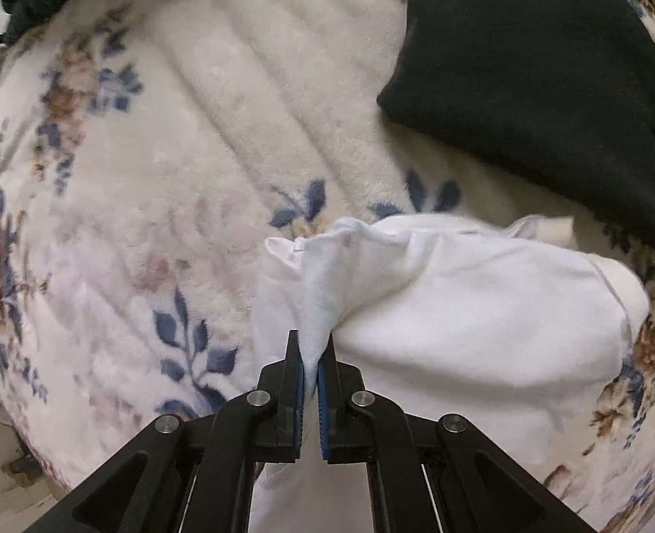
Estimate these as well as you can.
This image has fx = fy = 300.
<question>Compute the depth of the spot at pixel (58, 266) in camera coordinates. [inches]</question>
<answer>Approx. 6.9 in.</answer>
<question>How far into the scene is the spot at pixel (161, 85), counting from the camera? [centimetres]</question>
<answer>Approx. 15.2 cm.</answer>
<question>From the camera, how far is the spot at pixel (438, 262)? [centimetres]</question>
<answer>Approx. 13.8 cm.</answer>
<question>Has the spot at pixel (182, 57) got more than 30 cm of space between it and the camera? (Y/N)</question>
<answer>N.</answer>
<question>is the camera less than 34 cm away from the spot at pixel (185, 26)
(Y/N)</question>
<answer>Y.</answer>
